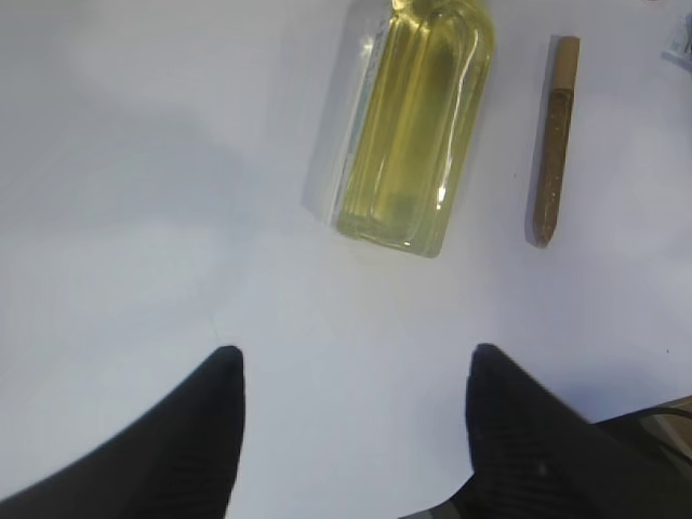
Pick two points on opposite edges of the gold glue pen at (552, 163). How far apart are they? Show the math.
Physical span ~ 12.8 cm
Edge pixels: (541, 246), (569, 37)
Apparent span = sqrt((569 - 541)**2 + (246 - 37)**2) = 211 px
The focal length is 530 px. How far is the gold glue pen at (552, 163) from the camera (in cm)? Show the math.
Distance = focal length * physical span / apparent span = 530 * 12.8 / 211 = 32.2 cm
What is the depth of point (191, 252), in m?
0.326
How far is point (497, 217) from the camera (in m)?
0.341
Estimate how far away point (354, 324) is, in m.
0.338
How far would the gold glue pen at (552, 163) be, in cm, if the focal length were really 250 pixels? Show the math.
Distance = focal length * physical span / apparent span = 250 * 12.8 / 211 = 15.2 cm
